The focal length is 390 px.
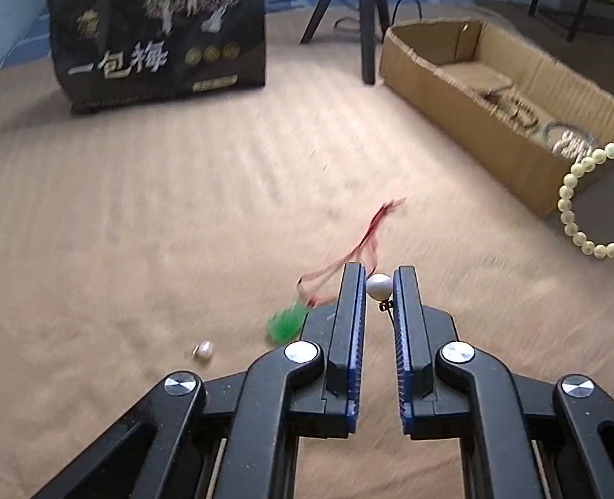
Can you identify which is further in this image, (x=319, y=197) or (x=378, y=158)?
(x=378, y=158)

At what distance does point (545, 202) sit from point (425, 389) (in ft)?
0.861

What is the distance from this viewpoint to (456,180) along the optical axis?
309mm

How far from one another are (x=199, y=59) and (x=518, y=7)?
6.920 ft

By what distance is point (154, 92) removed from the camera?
1.202 ft

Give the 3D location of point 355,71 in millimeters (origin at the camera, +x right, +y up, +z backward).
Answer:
(53, 209, -424)

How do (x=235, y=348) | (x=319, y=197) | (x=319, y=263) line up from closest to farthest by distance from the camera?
(x=235, y=348) < (x=319, y=263) < (x=319, y=197)

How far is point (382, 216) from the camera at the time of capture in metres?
0.287

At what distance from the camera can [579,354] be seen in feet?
0.695

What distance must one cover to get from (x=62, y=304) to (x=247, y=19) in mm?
307

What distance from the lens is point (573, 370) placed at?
20.6cm

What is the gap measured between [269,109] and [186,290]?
209 mm

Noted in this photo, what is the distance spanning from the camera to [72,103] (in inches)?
14.26

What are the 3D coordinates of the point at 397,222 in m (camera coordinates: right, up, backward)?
(0.066, 0.019, -0.283)

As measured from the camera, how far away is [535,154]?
0.253 meters

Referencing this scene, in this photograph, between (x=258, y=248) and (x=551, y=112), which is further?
(x=551, y=112)

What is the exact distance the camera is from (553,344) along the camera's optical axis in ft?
0.718
